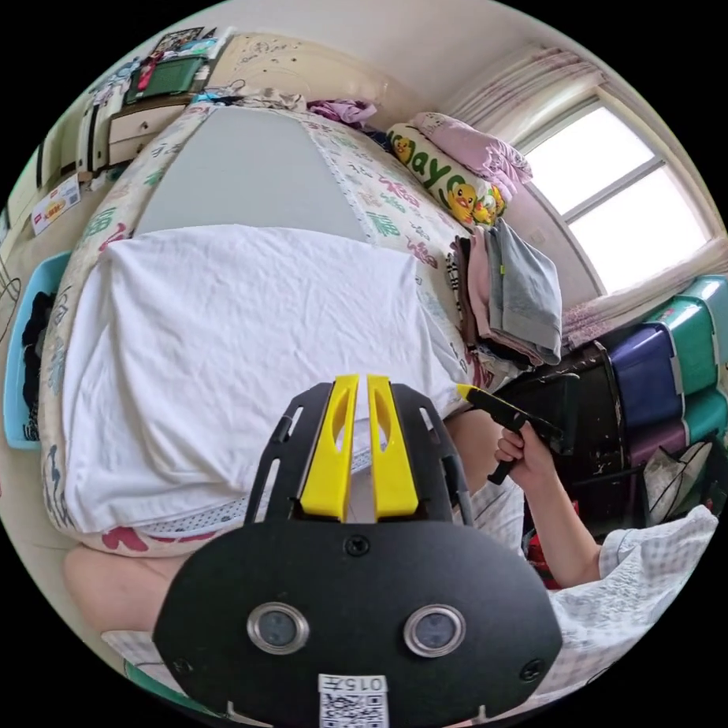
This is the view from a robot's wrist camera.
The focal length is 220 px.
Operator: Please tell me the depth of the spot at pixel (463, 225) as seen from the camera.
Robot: 1148 millimetres
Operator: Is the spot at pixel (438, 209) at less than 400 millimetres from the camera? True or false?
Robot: false
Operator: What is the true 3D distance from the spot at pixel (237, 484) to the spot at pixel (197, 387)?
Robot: 108 millimetres
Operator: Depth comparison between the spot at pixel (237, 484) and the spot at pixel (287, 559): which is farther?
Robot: the spot at pixel (237, 484)
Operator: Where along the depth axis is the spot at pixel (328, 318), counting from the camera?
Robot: 312 millimetres
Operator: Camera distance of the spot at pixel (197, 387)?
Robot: 189 millimetres
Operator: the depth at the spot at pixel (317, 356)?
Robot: 284 millimetres
